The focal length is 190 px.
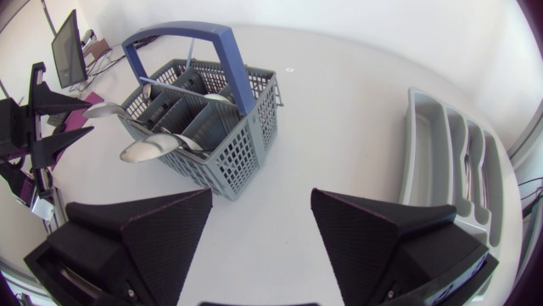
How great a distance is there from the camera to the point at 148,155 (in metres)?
0.12

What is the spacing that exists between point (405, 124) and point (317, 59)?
0.28m

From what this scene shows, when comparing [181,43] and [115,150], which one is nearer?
[115,150]

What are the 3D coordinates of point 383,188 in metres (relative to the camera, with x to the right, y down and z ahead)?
(0.180, 0.068, 0.246)

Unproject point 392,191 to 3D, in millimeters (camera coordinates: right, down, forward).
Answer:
(195, 73, 239)

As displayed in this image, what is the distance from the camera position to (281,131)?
0.33 metres

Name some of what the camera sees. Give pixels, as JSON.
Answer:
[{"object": "organizer", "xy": [449, 161]}]

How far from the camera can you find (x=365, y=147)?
291 mm

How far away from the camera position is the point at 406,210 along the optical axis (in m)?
0.05

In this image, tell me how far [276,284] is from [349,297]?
0.17m

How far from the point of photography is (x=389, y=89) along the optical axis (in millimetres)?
370

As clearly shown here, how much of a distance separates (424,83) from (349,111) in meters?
0.30

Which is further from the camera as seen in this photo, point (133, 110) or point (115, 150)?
point (115, 150)

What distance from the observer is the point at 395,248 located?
41mm

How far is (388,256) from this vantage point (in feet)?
0.14

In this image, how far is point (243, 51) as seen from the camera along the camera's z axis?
1.730ft

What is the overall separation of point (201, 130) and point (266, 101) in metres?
0.09

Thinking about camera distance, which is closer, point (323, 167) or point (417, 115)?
point (323, 167)
